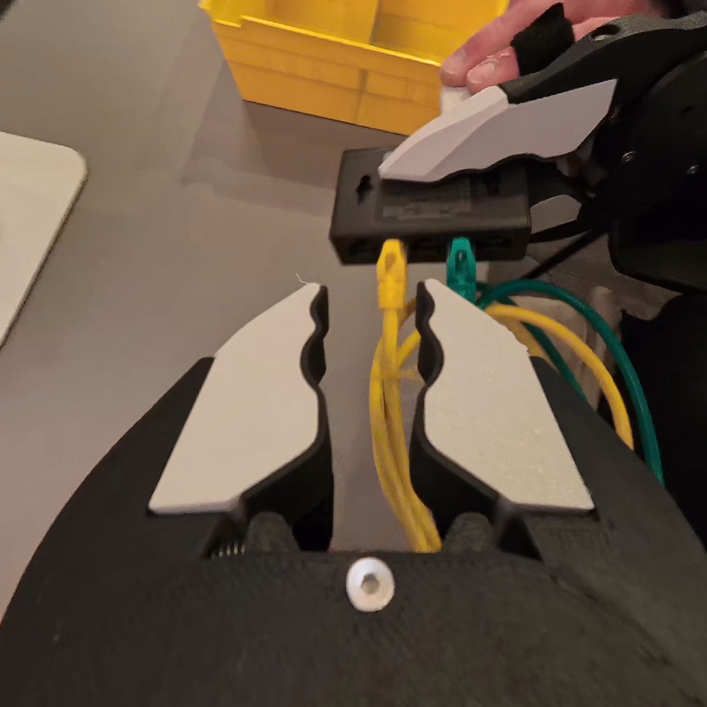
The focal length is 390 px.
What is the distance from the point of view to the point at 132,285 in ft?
1.172

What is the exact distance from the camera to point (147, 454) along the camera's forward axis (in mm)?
74

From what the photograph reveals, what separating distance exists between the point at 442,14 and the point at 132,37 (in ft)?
1.203

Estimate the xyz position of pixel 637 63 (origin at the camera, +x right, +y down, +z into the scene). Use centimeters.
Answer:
(10.1, -10.4, 12.2)

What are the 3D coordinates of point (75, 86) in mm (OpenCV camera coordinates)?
(-292, -285, 394)

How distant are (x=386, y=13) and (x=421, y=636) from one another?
61.4cm

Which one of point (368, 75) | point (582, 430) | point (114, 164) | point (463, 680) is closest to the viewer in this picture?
point (463, 680)

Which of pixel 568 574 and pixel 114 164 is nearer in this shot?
pixel 568 574

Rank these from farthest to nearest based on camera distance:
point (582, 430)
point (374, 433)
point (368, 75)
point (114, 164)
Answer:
1. point (114, 164)
2. point (368, 75)
3. point (374, 433)
4. point (582, 430)

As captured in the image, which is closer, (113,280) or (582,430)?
(582,430)

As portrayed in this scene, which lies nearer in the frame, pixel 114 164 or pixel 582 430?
pixel 582 430

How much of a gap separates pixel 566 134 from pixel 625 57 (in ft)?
0.094

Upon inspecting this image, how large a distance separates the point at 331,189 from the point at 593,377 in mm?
325

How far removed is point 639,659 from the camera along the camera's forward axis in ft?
0.148

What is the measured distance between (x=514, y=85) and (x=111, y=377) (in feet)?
1.168

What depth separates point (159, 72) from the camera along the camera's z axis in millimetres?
406

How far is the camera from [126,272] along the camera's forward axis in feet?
1.177

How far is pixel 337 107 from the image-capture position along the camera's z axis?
1.278ft

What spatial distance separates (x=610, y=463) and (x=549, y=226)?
159 millimetres

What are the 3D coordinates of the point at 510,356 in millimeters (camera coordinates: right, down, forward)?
(38, 0, 91)

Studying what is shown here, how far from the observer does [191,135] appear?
0.393m

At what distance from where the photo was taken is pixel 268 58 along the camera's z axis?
0.343m

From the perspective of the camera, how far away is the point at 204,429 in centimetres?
7.8
